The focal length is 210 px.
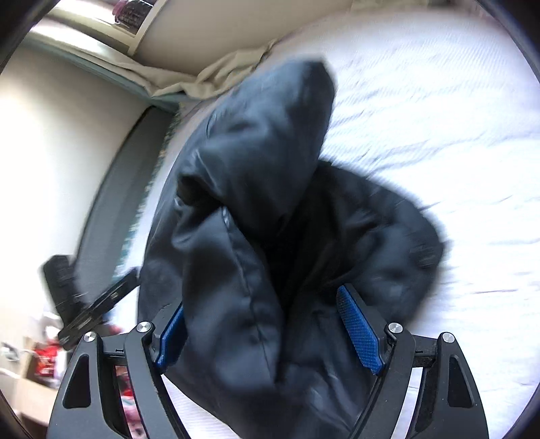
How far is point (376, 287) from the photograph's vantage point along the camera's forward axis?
0.110 metres

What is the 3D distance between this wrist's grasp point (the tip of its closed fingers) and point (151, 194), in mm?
860

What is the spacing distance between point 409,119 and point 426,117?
0.065 feet

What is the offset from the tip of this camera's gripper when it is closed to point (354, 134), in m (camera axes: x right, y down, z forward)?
(0.093, -0.141, 0.067)

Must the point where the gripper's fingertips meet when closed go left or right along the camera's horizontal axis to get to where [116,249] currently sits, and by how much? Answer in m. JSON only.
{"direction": "left", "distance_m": 0.736}

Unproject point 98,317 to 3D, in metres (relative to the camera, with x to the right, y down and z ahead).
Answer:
(-0.269, 0.138, 0.226)

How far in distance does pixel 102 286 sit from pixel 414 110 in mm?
1188

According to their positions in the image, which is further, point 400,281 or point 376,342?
point 400,281

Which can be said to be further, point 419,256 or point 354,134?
point 354,134

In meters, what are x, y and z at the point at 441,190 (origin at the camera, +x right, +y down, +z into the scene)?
(0.137, -0.031, 0.119)

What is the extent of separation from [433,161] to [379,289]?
0.122 meters

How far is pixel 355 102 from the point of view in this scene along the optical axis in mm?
209

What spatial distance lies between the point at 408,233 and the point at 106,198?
112.6cm

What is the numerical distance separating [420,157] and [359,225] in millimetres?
96

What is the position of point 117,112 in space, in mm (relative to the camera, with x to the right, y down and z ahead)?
(-846, -663, 799)

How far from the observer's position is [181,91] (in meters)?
0.739

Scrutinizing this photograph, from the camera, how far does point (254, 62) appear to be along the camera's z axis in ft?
1.867

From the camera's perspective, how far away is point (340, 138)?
0.684 ft

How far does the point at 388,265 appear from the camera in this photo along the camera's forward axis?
0.362 feet

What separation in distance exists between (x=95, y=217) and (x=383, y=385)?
1121mm

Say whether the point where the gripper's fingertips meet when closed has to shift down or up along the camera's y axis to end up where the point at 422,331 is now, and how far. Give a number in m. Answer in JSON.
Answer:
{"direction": "down", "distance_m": 0.028}

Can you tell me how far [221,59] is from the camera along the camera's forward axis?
633 mm

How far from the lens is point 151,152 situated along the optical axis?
949mm

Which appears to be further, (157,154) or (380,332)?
(157,154)

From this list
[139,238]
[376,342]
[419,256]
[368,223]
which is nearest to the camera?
[376,342]

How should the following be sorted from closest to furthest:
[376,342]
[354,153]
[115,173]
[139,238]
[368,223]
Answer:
[376,342] < [368,223] < [354,153] < [139,238] < [115,173]

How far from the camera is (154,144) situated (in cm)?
95.9
